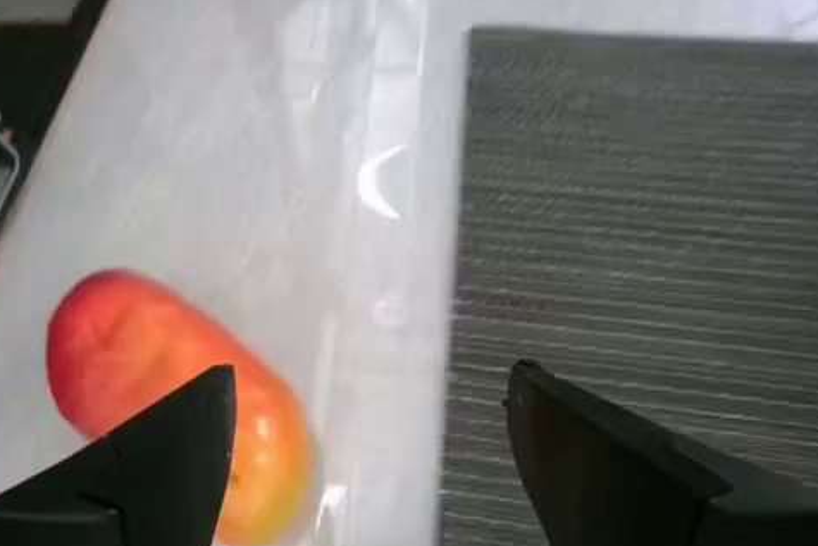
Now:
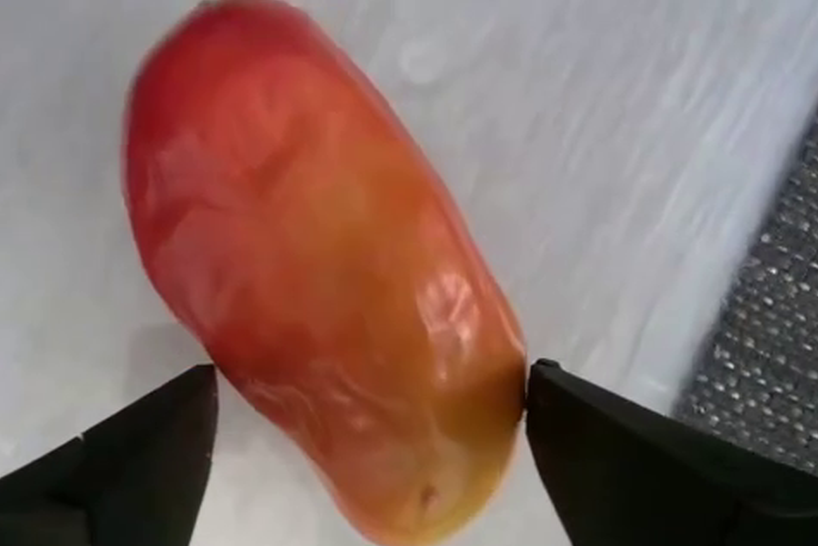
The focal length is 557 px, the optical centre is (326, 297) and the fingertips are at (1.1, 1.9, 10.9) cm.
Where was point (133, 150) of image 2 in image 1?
[48, 349]
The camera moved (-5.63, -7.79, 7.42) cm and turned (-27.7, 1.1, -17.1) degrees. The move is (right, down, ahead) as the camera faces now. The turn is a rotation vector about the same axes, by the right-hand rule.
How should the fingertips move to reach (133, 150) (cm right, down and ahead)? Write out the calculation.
Match in image 1: (48, 349)
Lens distortion: small
Corrected for the turn = (48, 349) rotated by (27.7, -1.1, 17.1) degrees = (41, -31)
Disparity in y = -31 − 150 = -181 px
Pixels from centre = -31 − 297 = -328 px
Depth = (focal length × move down − pixels from centre × move ahead) / disparity = (557 × (-7.79) − (-328) × 7.42) / (-181) = (-4339.03 − (-2433.76)) / (-181) = -1905.27 / (-181) = 10.5 cm
Right of the camera = (x − centre x) × depth / focal length = (133 − 326) × 10.5 / 557 = -3.6 cm
Down from the camera = (y − centre y) × depth / focal length = (150 − 297) × 10.5 / 557 = -2.8 cm
Offset = (right, down, depth) − fingertips = (-3.6, -2.8, 10.5) − (1.1, 1.9, 10.9) = (-4.7, -4.7, -0.4) cm
Would the fingertips close on that exact spot? no
